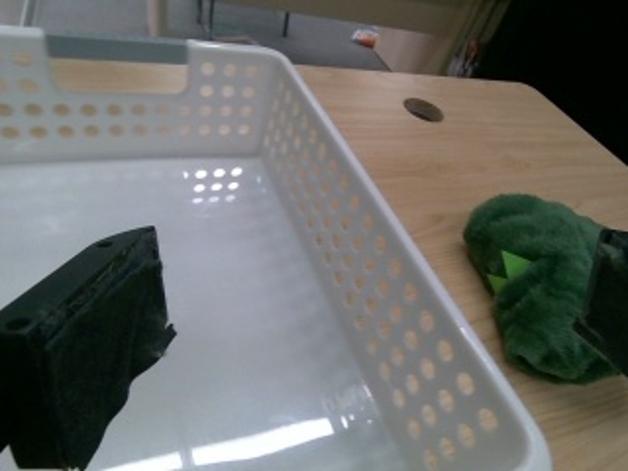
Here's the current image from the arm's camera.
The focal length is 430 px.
**Work out how far the green cloth at <542, 281> is from the camera's viewpoint.**
0.267 metres

**Which lies at a shorter distance from the camera: the spot at <161, 452> or the basket at <375, 285>?**
the spot at <161, 452>

**How far does the spot at <352, 128> lie from the point of view of this shot?**
0.414 metres

